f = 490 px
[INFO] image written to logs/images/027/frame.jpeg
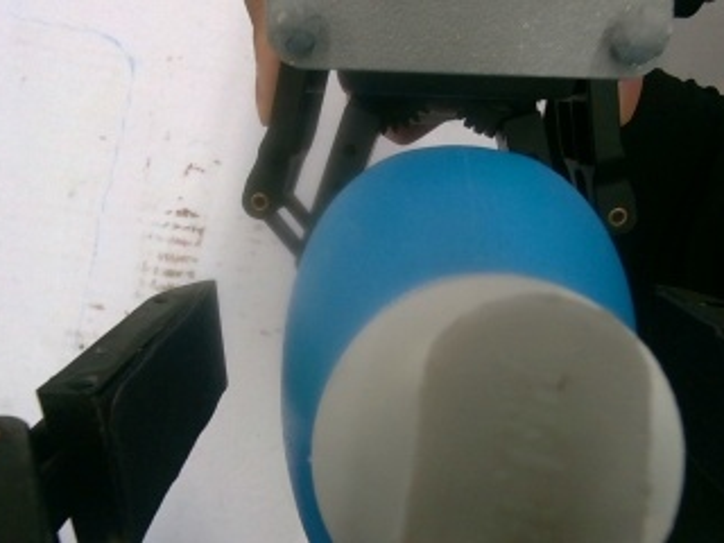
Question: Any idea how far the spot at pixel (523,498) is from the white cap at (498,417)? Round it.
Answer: A string stretched from the spot at pixel (523,498) to the white cap at (498,417) would measure 1 cm.

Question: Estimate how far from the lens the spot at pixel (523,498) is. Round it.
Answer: The depth of the spot at pixel (523,498) is 6 cm.

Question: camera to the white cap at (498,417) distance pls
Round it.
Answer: The white cap at (498,417) appears at a camera distance of 6 cm.

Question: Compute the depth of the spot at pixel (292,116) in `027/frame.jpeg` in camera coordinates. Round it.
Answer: In camera coordinates, the spot at pixel (292,116) in `027/frame.jpeg` has a depth of 13 cm.

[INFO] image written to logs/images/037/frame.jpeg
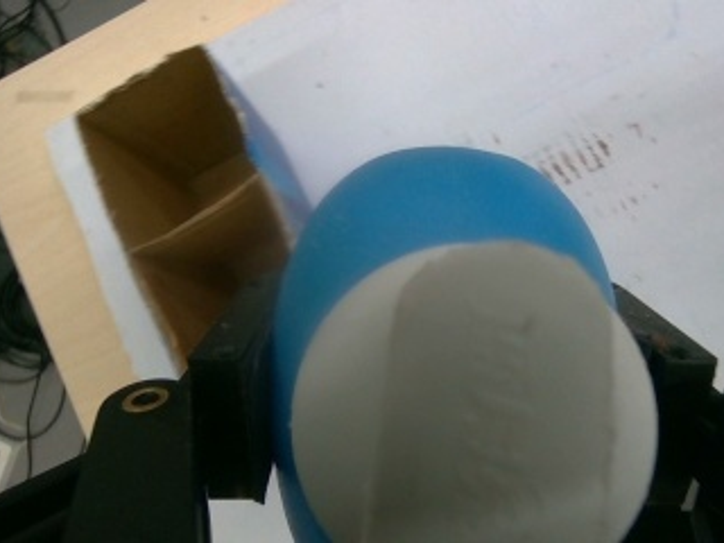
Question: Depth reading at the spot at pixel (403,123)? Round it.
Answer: The camera's distance to the spot at pixel (403,123) comes out to 46 cm.

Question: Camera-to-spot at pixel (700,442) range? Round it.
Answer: The camera depth at the spot at pixel (700,442) is 7 cm.

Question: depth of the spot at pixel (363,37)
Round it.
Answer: The estimated depth of the spot at pixel (363,37) from the camera is 47 cm.

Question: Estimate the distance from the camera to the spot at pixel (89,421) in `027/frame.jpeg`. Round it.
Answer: The photo places the spot at pixel (89,421) in `027/frame.jpeg` at a depth of 6 cm.

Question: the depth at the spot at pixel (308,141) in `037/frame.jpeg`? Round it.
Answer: The depth of the spot at pixel (308,141) in `037/frame.jpeg` is 47 cm.

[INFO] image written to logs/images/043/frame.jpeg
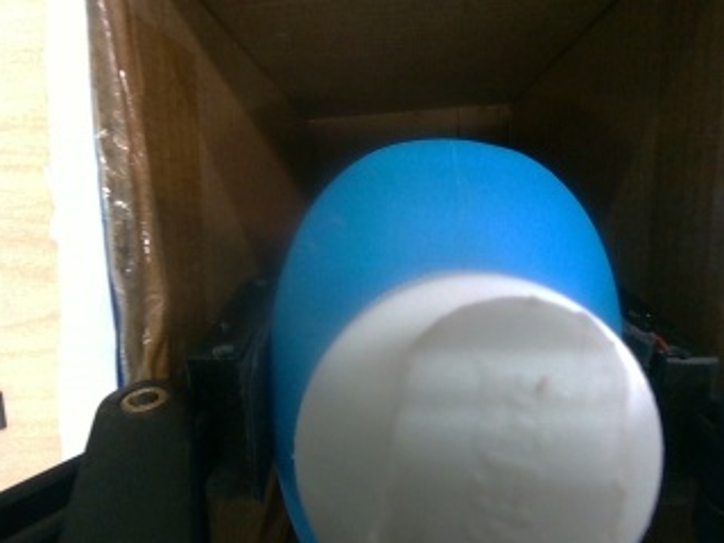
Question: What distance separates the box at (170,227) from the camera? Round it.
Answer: The distance from the camera to the box at (170,227) is 8 cm.

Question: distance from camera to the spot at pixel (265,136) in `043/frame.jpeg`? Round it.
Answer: The camera depth at the spot at pixel (265,136) in `043/frame.jpeg` is 14 cm.

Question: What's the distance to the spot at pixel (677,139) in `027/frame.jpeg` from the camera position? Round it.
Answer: Looking through the camera, the spot at pixel (677,139) in `027/frame.jpeg` is about 44 cm away.

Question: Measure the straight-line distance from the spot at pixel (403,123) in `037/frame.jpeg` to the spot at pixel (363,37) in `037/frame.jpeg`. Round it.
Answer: A straight line from the spot at pixel (403,123) in `037/frame.jpeg` to the spot at pixel (363,37) in `037/frame.jpeg` would be 9 cm long.

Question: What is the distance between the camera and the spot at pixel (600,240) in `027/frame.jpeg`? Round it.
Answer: The camera's distance to the spot at pixel (600,240) in `027/frame.jpeg` comes out to 9 cm.

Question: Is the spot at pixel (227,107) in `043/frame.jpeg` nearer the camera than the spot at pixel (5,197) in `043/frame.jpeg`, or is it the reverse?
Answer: The spot at pixel (227,107) in `043/frame.jpeg` and the spot at pixel (5,197) in `043/frame.jpeg` differ in depth, and the closer of them is the spot at pixel (227,107) in `043/frame.jpeg`.

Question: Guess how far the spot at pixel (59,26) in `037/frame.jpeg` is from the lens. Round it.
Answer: The spot at pixel (59,26) in `037/frame.jpeg` lies at roughly 126 cm from the camera.

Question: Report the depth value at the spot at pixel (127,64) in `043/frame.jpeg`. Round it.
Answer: Along the camera's viewing axis, the spot at pixel (127,64) in `043/frame.jpeg` is 7 cm out.

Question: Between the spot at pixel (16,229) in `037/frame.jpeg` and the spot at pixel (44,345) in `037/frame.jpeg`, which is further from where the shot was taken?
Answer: Between the spot at pixel (44,345) in `037/frame.jpeg` and the spot at pixel (16,229) in `037/frame.jpeg`, the object deeper in the scene is the spot at pixel (44,345) in `037/frame.jpeg`.

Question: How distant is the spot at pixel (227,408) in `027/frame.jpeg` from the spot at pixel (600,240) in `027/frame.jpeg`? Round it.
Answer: Taking depth into account, the spot at pixel (600,240) in `027/frame.jpeg` and the spot at pixel (227,408) in `027/frame.jpeg` are 33 cm apart.

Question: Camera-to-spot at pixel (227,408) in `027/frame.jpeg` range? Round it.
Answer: From the lens, the spot at pixel (227,408) in `027/frame.jpeg` is about 36 cm away.

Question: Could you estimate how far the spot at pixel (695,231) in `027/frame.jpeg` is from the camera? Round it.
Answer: The spot at pixel (695,231) in `027/frame.jpeg` sits 41 cm from the camera.

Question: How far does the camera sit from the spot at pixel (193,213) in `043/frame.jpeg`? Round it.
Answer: Along the camera's viewing axis, the spot at pixel (193,213) in `043/frame.jpeg` is 9 cm out.

